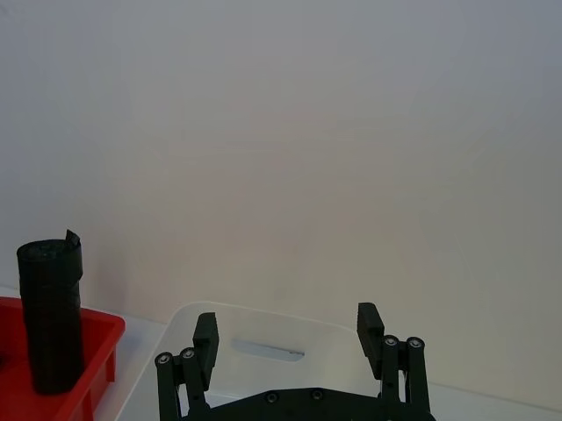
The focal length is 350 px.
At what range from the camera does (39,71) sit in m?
0.361

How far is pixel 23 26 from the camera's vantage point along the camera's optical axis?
1.133 feet

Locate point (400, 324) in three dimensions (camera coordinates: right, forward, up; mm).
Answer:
(152, 430, -143)

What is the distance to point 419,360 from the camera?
13.8 cm

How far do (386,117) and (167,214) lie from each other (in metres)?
0.266

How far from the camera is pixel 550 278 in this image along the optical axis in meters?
0.379

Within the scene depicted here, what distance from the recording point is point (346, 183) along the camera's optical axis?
1.208 feet

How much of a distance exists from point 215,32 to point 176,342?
303 mm

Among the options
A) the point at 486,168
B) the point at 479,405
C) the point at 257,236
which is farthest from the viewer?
the point at 479,405

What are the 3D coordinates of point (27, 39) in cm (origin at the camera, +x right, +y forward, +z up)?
(-25.6, 35.0, 17.5)

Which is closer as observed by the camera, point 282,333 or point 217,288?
point 282,333

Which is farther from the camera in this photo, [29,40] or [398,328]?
[398,328]

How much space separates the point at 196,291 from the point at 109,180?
17.4 centimetres

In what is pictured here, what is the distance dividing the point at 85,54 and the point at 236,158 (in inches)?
7.26

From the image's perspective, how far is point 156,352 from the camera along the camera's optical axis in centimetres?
30.5

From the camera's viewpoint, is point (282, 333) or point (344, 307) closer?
point (282, 333)

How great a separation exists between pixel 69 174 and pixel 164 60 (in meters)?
0.181

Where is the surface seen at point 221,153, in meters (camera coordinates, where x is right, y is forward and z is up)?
(-0.062, 0.373, 0.061)

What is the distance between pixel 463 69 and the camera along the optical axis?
0.312 metres

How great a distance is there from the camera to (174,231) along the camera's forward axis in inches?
16.41

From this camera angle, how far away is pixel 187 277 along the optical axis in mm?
441

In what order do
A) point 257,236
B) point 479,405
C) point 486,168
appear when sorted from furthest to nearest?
1. point 479,405
2. point 257,236
3. point 486,168

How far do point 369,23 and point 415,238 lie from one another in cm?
22.4
